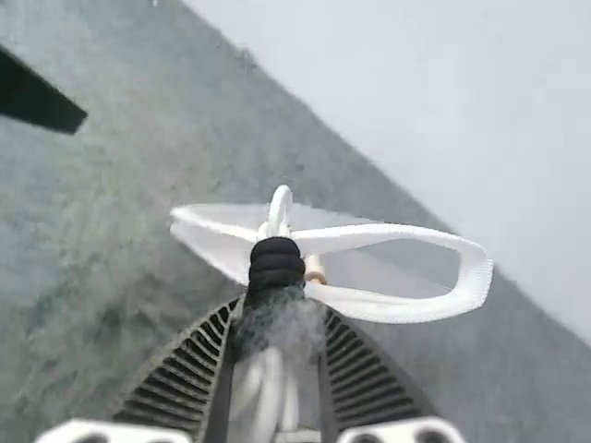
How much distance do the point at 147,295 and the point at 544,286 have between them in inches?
15.72

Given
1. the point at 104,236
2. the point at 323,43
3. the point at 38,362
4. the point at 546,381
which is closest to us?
the point at 38,362

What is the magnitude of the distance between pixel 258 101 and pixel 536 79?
29.7 centimetres

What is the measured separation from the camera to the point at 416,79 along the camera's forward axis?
447mm

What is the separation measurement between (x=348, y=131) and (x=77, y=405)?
1.306 feet

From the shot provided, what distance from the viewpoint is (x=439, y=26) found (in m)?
0.413

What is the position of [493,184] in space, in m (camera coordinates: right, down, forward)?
(0.200, -0.040, 0.442)

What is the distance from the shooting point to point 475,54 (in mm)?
405

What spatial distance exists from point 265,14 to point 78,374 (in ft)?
1.502

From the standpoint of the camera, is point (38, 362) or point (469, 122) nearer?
point (38, 362)

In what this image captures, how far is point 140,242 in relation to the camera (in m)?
0.323

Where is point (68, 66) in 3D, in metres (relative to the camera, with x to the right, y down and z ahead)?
(-0.240, -0.158, 0.425)

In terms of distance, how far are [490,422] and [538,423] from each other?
0.054 meters

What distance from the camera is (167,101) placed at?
44.5 cm

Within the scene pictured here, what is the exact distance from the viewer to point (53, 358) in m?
0.250

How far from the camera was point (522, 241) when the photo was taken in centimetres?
44.7

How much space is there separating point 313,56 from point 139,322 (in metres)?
0.373

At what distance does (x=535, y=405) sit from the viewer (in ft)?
1.197

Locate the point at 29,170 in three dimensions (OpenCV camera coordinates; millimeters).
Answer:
(-217, -41, 329)

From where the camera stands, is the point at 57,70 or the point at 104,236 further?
the point at 57,70

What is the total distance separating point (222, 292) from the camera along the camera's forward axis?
1.048ft

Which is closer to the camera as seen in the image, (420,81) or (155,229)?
(155,229)

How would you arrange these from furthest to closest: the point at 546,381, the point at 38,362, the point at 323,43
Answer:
the point at 323,43 → the point at 546,381 → the point at 38,362
